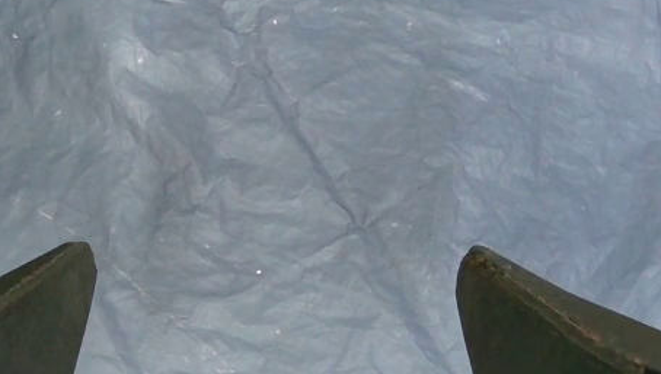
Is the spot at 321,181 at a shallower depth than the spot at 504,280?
no
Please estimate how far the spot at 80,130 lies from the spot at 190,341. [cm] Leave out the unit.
12.5
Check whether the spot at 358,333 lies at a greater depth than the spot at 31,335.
yes
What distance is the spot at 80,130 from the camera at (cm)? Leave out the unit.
32.3
